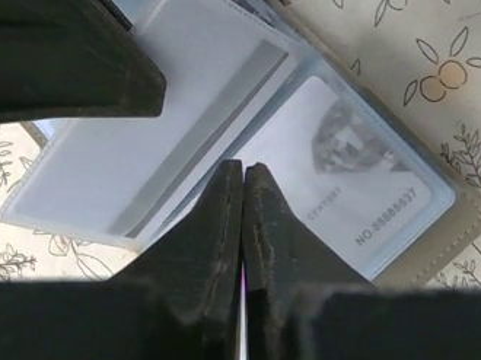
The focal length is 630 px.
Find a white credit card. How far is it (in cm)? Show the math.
Pixel: (356, 194)
Edges: (275, 112), (405, 242)
Span in the image = sqrt((405 - 275)^2 + (242 - 112)^2) = 184 px
Physical span ≈ 5.9 cm
Depth = focal length * physical span / span in the image = 630 * 5.9 / 184 = 20.2 cm
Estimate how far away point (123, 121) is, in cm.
18.5
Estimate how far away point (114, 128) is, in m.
0.18
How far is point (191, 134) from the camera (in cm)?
20.1
